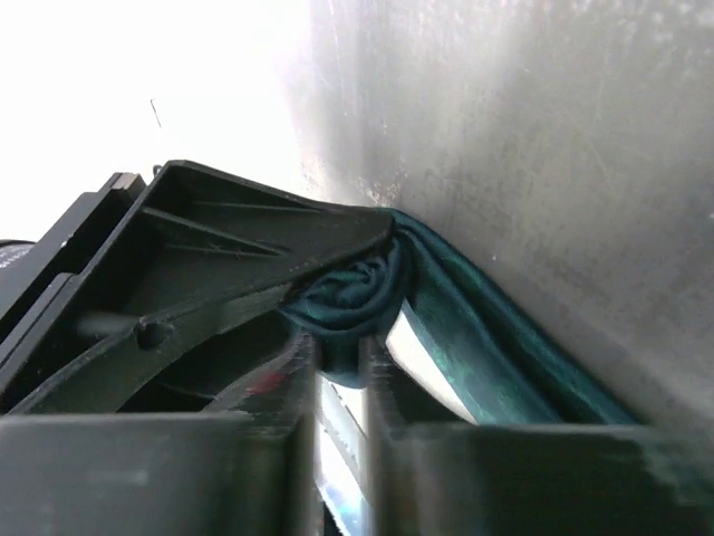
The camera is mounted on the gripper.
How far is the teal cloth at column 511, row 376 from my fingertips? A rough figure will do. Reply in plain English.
Measured at the fingertips, my distance to the teal cloth at column 511, row 376 is 6 cm.

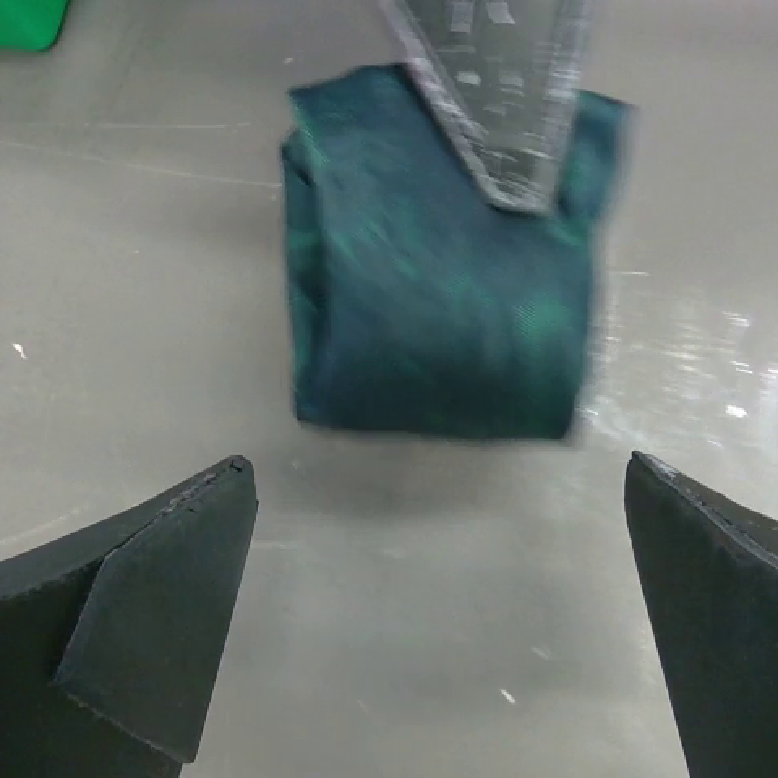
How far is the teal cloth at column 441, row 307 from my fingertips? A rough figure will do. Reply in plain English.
Measured at the fingertips, my distance to the teal cloth at column 441, row 307 is 5 cm.

